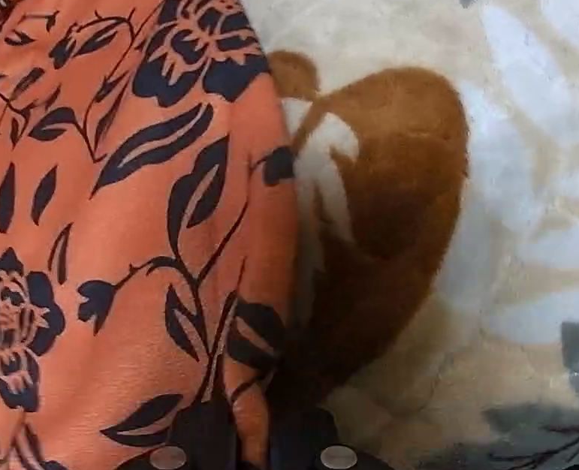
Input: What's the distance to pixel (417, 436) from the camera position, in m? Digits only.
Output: 0.132
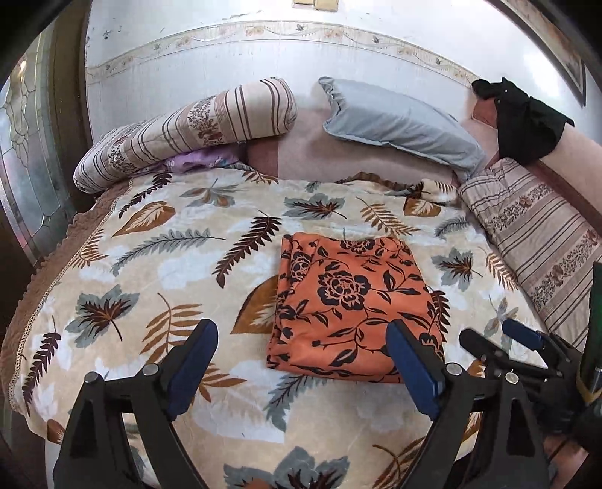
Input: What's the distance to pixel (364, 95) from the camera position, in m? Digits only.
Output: 0.548
